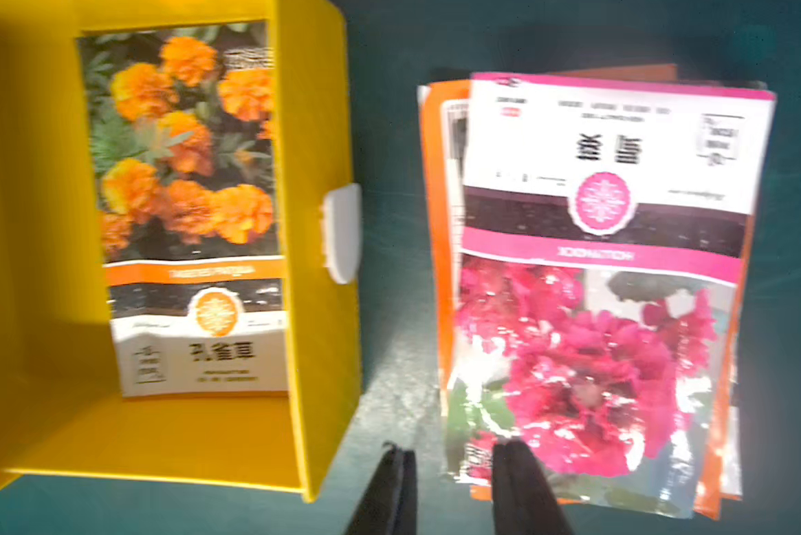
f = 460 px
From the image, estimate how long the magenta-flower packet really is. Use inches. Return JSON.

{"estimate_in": 6.4}

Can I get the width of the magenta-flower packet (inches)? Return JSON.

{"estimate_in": 4.2}

